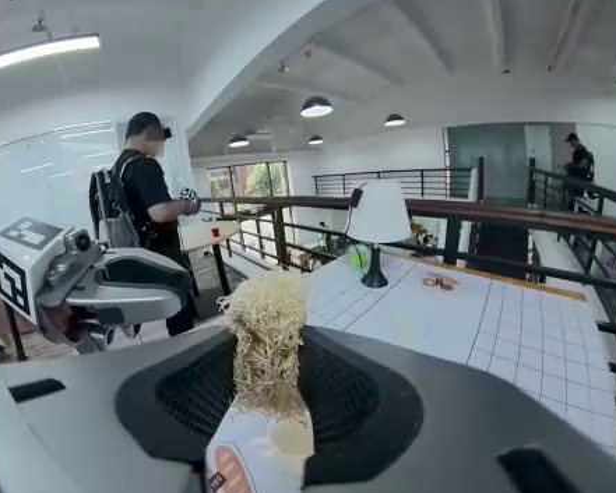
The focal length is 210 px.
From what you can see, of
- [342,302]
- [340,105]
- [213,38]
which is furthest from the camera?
[340,105]

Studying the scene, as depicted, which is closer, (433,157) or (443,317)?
(443,317)

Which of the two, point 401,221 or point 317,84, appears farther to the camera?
point 317,84

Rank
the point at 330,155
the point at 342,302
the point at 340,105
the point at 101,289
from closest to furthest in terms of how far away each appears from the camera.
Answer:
the point at 101,289 → the point at 342,302 → the point at 340,105 → the point at 330,155

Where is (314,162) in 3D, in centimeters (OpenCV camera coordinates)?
(27.7, -275.2, 663.5)

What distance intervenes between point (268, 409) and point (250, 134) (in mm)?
6117

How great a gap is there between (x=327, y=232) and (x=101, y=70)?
3.74 metres

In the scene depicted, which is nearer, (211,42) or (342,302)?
(342,302)

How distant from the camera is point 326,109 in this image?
283.0cm

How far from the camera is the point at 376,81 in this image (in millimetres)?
4088

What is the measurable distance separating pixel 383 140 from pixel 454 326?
20.060ft

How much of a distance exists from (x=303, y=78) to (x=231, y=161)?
9.979 feet

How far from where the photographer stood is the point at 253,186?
20.034ft

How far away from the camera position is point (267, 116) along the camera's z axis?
487.0 centimetres

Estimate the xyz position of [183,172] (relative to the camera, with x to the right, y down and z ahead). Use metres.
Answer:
(-1.908, -1.138, 2.770)

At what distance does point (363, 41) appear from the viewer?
266.6 centimetres

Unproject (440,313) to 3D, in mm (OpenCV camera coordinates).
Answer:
(394, 201, 581)

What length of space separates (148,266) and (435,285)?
0.83 meters

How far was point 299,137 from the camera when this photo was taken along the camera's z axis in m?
5.96

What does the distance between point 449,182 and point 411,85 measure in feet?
8.51

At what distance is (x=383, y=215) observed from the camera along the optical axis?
615mm

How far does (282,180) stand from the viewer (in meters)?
6.48

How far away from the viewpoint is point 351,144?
19.889 ft
